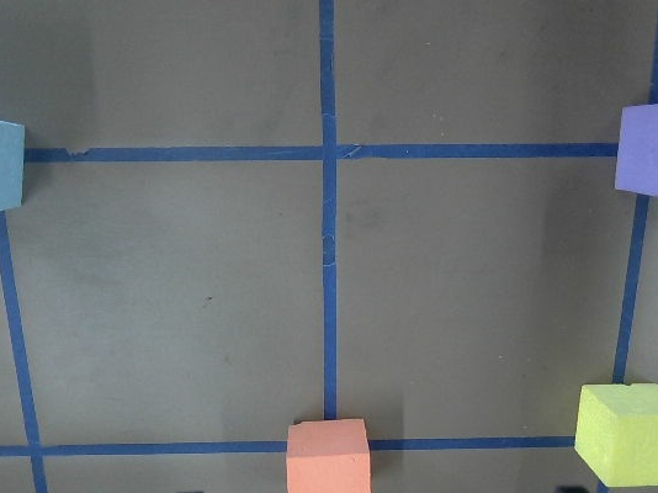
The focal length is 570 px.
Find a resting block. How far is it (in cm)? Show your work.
Pixel: (636, 430)
Endpoints: (636, 385), (636, 486)
Apparent span = 486 − 385 = 101 px
Actual span ≈ 7.9 cm
Depth = focal length × actual span / apparent span = 570 × 7.9 / 101 = 44.6 cm
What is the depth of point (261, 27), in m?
0.397
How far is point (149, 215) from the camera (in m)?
0.428
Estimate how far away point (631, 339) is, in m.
0.462
